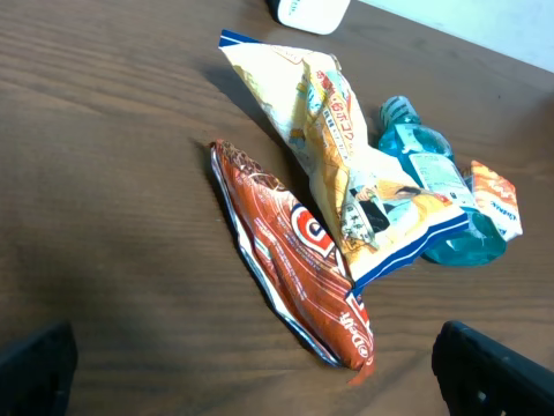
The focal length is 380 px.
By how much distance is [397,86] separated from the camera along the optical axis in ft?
1.556

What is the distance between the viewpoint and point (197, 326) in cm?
19.8

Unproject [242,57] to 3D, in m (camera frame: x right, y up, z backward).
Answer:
(-0.024, 0.103, -0.255)

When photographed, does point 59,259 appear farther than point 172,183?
No

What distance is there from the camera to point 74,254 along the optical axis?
188 mm

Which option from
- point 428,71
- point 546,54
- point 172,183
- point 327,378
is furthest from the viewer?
point 546,54

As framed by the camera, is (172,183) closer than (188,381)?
No

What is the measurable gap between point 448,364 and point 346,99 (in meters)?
0.192

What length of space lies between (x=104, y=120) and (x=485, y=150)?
442 millimetres

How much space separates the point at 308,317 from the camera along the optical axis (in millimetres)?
214

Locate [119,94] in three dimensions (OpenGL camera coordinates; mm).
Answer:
(-114, 83, -264)

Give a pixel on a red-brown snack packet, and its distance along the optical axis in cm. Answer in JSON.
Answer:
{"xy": [297, 254], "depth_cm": 22.1}

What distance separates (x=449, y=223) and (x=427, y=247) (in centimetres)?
2.8

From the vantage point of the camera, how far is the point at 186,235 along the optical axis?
22.5 centimetres

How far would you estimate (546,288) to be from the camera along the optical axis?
0.368 m

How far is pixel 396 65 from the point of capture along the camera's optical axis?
0.510m

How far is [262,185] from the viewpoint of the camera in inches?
8.97

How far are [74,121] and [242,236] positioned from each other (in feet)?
0.434
